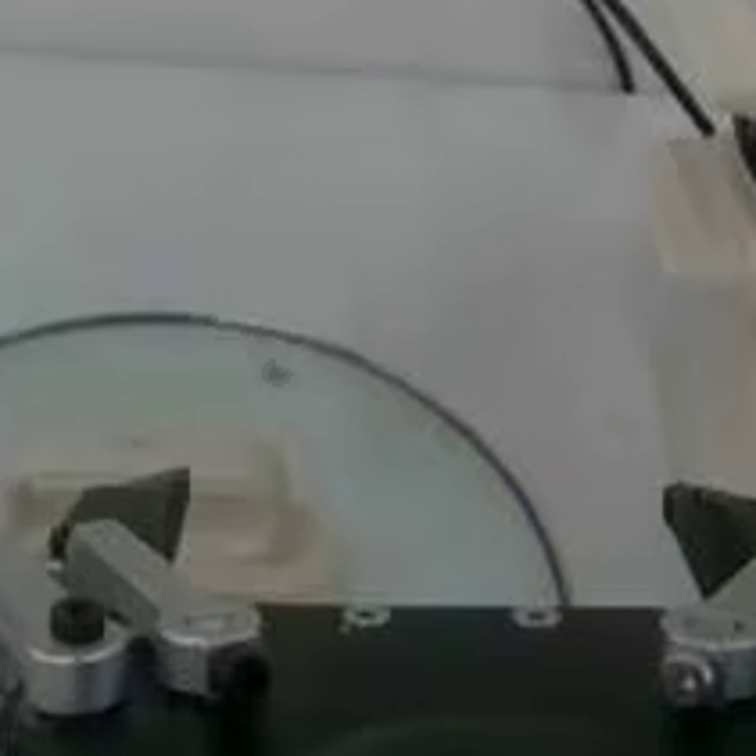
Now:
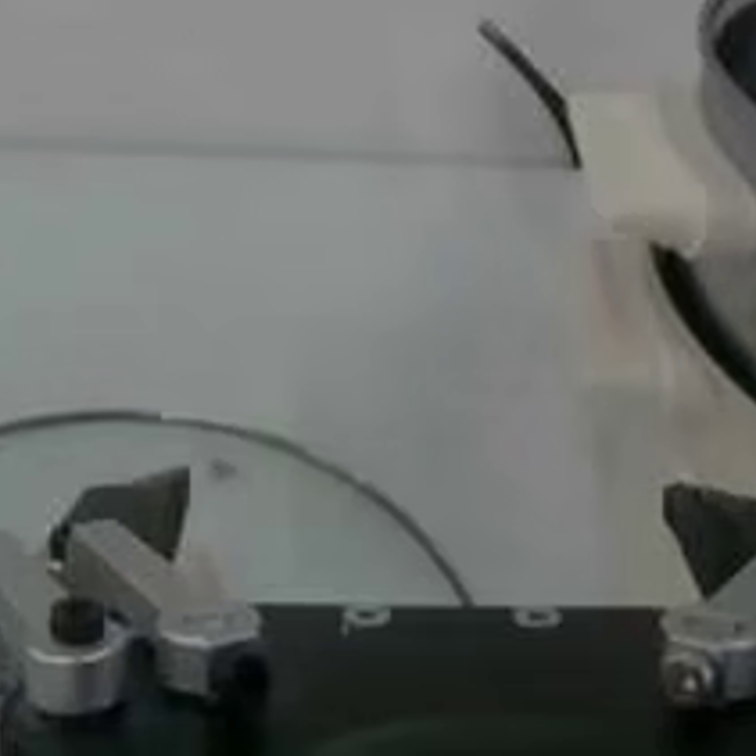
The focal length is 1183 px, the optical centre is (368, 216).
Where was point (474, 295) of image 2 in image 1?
[526, 214]
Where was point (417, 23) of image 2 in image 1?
out of view
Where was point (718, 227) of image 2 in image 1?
out of view
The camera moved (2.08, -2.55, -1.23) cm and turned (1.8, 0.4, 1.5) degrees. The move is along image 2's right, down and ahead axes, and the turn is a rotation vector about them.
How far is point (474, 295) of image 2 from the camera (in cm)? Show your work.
Match in image 1: (526, 214)
Lens distortion: small
Corrected for the turn = (526, 214) rotated by (-1.8, -0.4, -1.5) degrees = (518, 247)
Disparity in y = 247 - 295 = -48 px
Pixels from centre = 247 - 216 = 31 px
Depth = (focal length × move down - pixels from centre × move ahead) / disparity = (1183 × (-2.55) - 31 × (-1.23)) / (-48) = (-3016.65 - (-38.13)) / (-48) = -2978.52 / (-48) = 62.1 cm
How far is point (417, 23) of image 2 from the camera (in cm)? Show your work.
Match in image 1: out of view, so can't triangulate
Depth ≈ 67.6 cm
